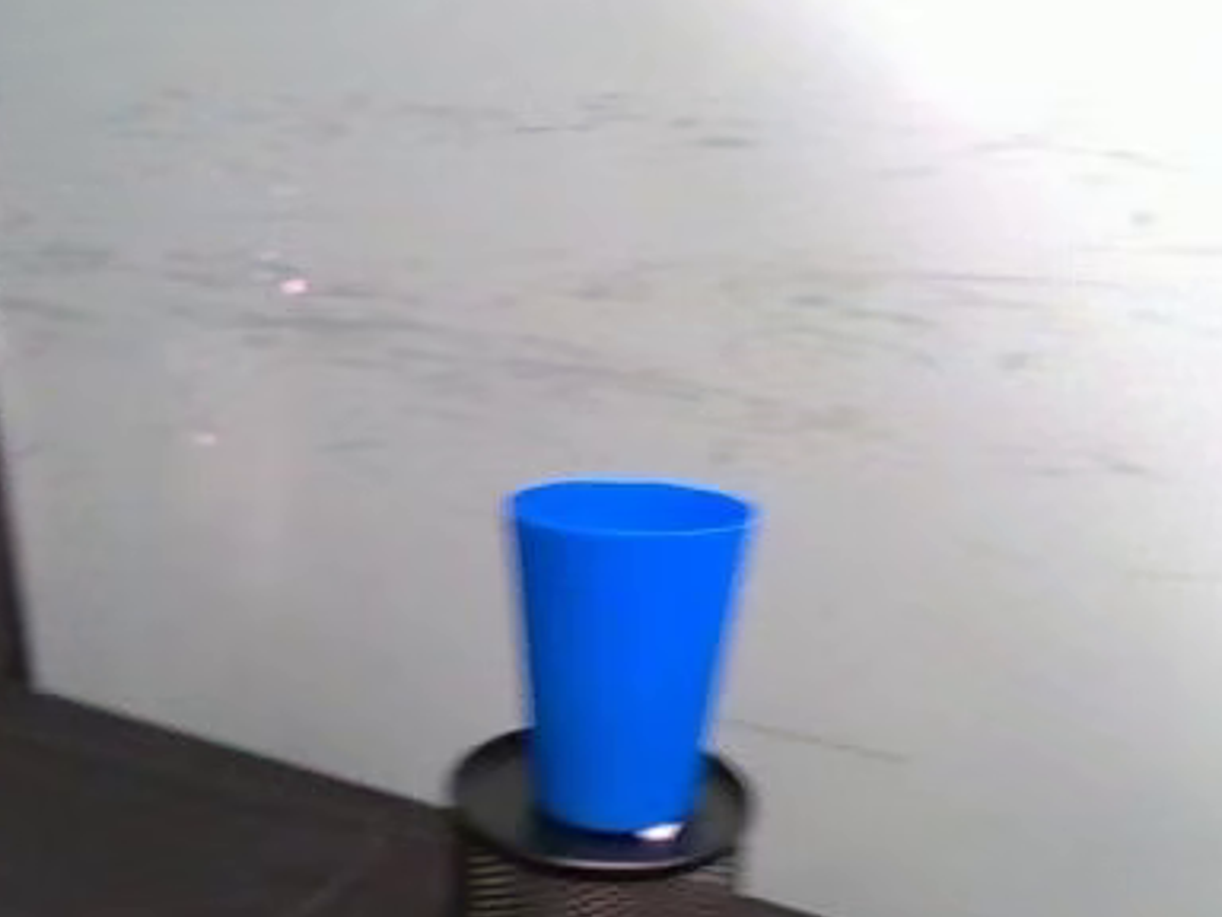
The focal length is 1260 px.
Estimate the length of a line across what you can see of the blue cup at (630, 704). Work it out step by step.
Actual span ≈ 9.5 cm
Endpoints: (630, 482), (630, 829)
Span in the image = 829 - 482 = 347 px
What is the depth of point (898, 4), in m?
0.600
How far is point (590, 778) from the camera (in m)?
0.319
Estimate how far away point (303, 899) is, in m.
0.464
